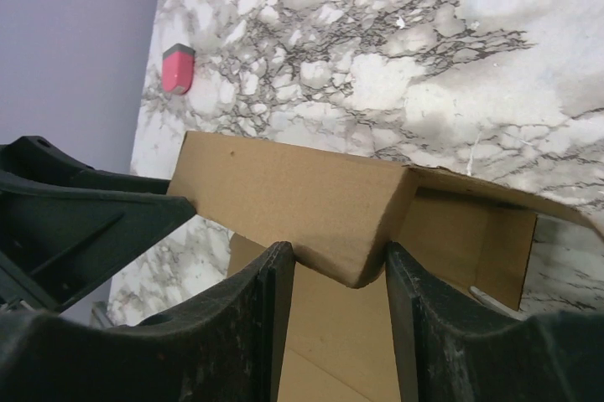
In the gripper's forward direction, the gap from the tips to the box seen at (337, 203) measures 0.4 in.
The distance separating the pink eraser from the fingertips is 15.2 in.
